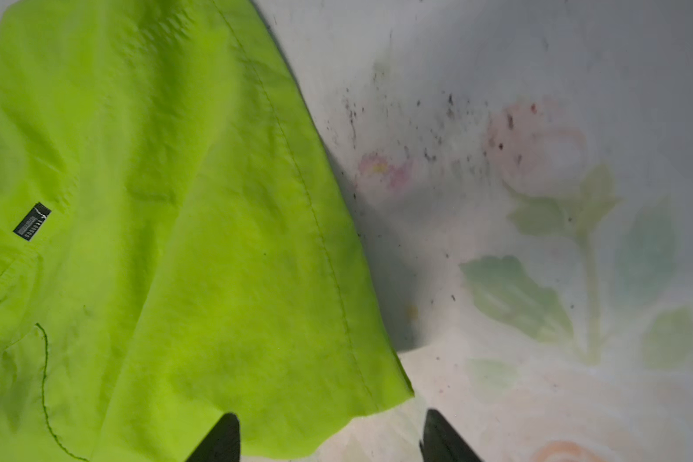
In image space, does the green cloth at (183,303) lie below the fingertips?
No.
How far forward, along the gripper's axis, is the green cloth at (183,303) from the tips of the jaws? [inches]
Still 2.9 in.
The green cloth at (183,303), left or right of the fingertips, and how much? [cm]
About 7.6 cm left.
